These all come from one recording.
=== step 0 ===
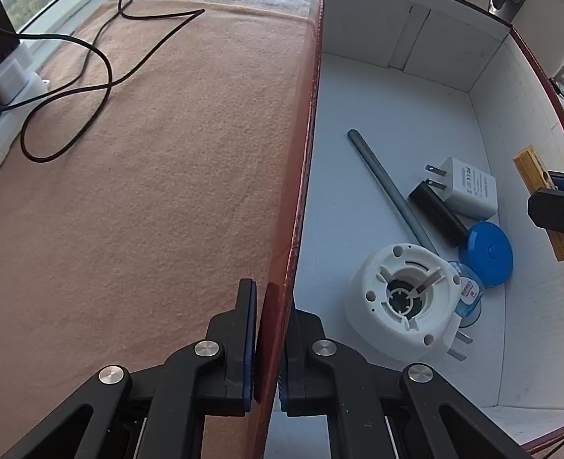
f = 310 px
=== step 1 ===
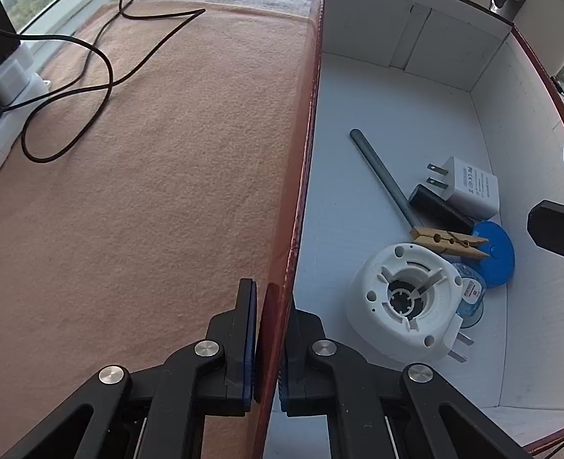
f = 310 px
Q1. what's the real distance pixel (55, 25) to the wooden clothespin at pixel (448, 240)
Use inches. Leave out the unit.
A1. 18.4

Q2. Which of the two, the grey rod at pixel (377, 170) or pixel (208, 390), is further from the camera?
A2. grey rod at pixel (377, 170)

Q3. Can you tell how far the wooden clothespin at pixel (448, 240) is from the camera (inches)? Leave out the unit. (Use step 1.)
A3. 7.1

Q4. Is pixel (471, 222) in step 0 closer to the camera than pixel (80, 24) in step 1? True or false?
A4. true

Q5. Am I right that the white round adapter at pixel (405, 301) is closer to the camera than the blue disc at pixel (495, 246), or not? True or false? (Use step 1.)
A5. true

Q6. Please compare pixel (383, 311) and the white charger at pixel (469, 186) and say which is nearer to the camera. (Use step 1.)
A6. pixel (383, 311)

